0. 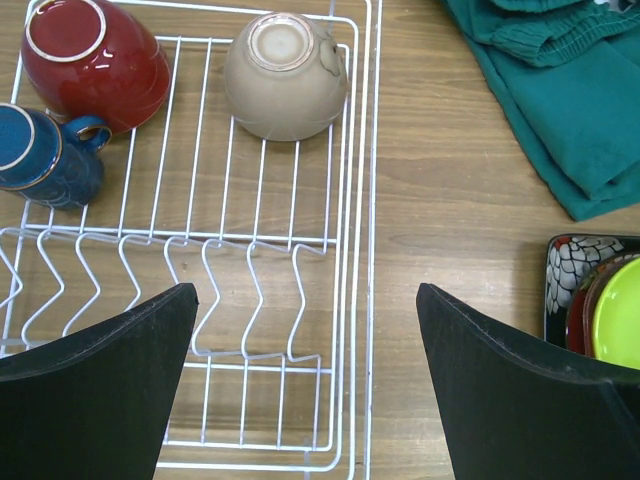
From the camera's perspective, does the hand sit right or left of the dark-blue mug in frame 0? Right.
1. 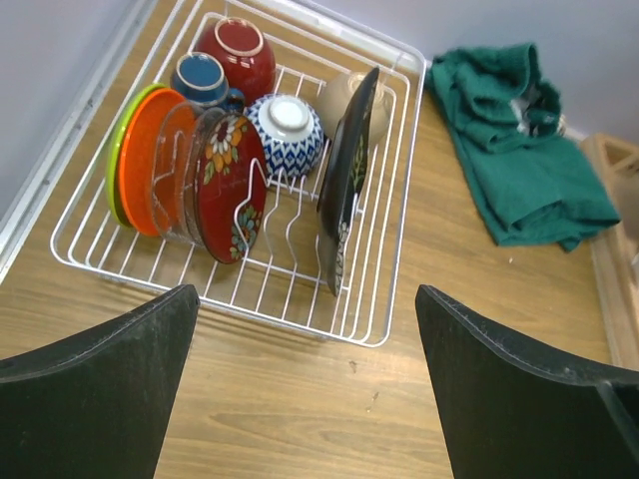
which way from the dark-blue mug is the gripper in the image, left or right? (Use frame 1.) Right.
